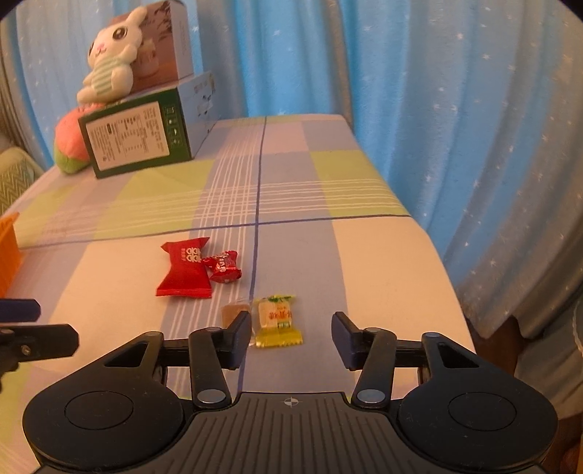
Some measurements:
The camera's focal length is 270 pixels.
- the spot at pixel column 388, row 203 camera depth: 0.30 meters
- closest to lens, the spot at pixel column 253, row 41 or the spot at pixel column 177, row 129: the spot at pixel column 177, row 129
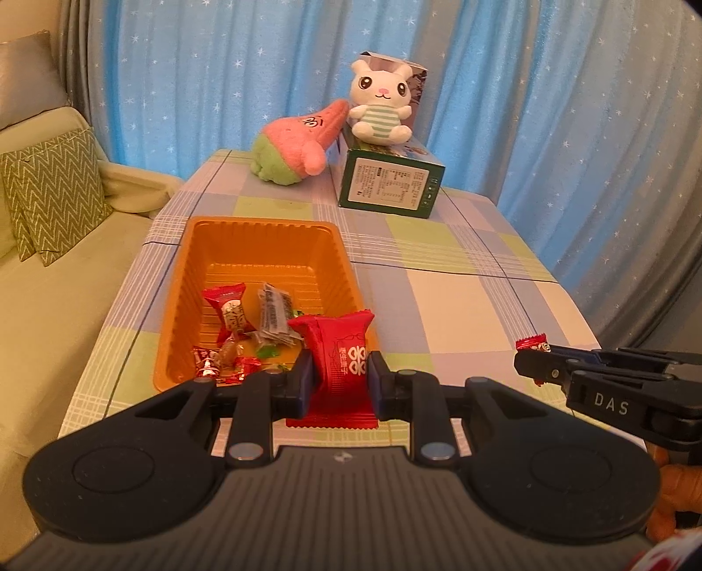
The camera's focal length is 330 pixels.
- the spot at pixel column 558, row 189 camera depth: 0.85 meters
- closest to lens, the spot at pixel column 71, row 277 or the spot at pixel column 435, row 23: the spot at pixel column 435, row 23
